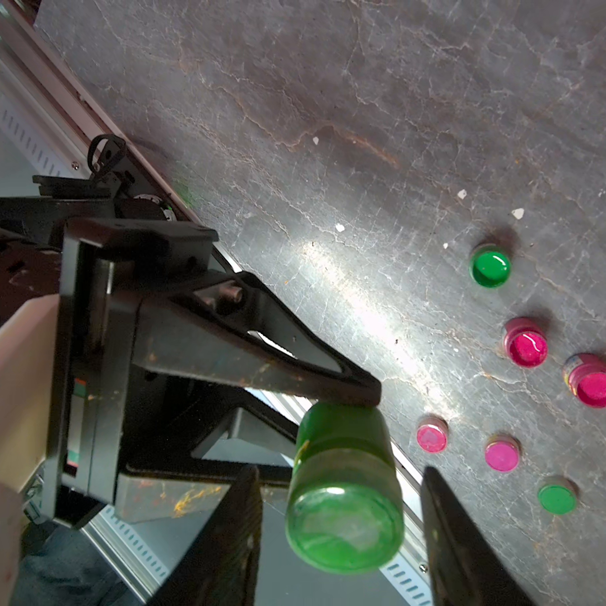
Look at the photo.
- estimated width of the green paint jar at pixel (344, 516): 31 millimetres.
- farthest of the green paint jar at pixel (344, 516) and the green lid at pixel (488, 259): The green lid.
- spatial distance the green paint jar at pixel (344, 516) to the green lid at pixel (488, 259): 234 millimetres.
